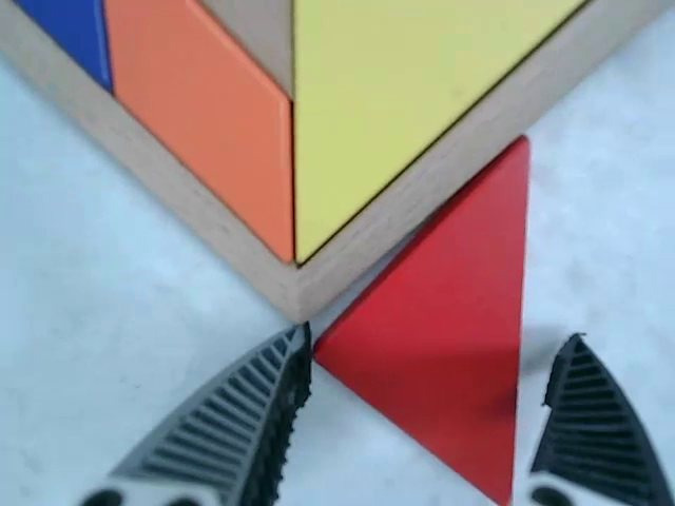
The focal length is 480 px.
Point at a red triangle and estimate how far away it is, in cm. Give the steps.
Location: (464, 284)
Edge pixels: (345, 310), (521, 322)
Size in pixels = √((521 − 345)² + (322 − 310)²) = 176 px
True size ≈ 4.2 cm
Depth = focal length × true size / size in pixels = 480 × 4.2 / 176 = 11.5 cm
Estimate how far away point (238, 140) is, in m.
0.102
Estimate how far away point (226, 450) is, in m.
0.084
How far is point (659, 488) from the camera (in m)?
0.073
